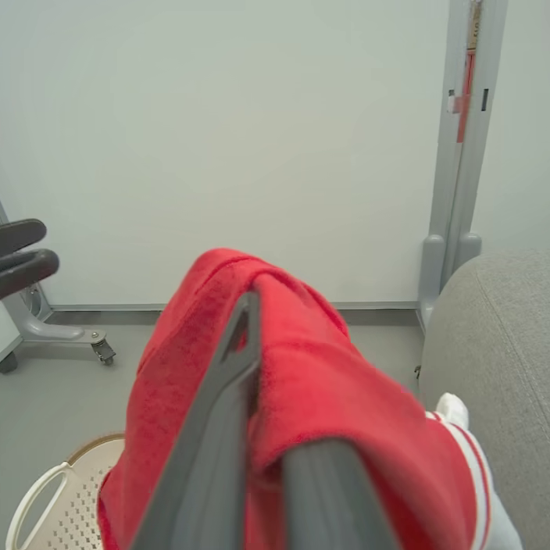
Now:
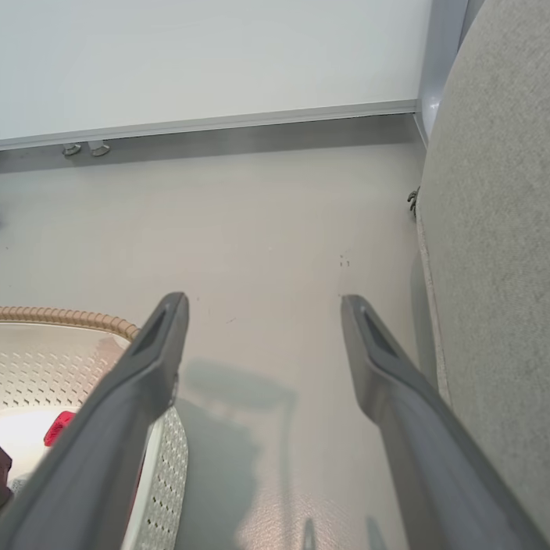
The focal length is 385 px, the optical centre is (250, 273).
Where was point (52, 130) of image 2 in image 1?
[162, 301]
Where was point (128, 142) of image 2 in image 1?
hidden
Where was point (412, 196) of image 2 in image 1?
[417, 368]
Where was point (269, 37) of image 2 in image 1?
[319, 260]
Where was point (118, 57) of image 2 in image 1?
hidden
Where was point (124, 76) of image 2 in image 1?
hidden
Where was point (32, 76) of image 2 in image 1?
[160, 269]
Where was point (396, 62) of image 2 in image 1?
[401, 279]
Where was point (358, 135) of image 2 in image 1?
[377, 318]
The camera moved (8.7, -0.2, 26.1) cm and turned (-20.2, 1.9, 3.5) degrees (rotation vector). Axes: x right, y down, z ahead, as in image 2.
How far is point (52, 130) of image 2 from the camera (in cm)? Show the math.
In image 1: (162, 301)
Lens distortion: small
Corrected for the turn = (162, 301) rotated by (20.2, -1.9, -3.5) degrees = (143, 168)
Parallax in x = 143 - 52 = 91 px
Pixels from centre = 143 - 250 = -107 px
Depth = (focal length · move right - pixels from centre · move ahead) / parallax = (385 · 8.7 - (-107) · 26.1) / 91 = (3349.5 - (-2792.7)) / 91 = 6142.2 / 91 = 67.5 cm
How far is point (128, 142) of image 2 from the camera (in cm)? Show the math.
In image 1: hidden, so can't triangulate
Estimated depth ≈ 77.0 cm
